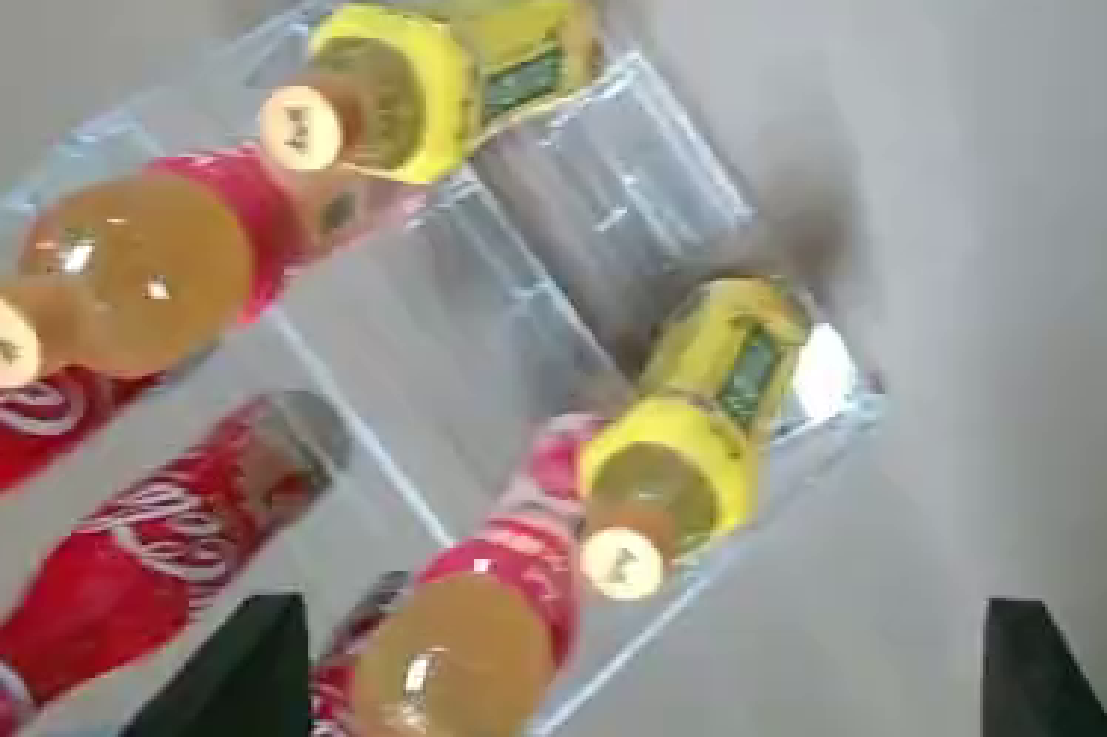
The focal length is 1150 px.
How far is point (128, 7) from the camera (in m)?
0.62
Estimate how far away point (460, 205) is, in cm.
61.5
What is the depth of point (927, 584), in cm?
62.2
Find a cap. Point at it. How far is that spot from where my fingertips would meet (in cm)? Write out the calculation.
Where the fingertips would meet: at (654, 617), depth ~ 15.6 cm
Cap: at (10, 332), depth ~ 32.5 cm
Forward = object depth - fingertip depth = 32.5 - 15.6 = 16.9 cm
Right of the fingertips ~ -19.3 cm
Down from the fingertips ~ -2.5 cm
Distance = sqrt(forward**2 + right**2 + down**2) = sqrt(16.9**2 + (-19.3)**2 + (-2.5)**2) = 25.8 cm
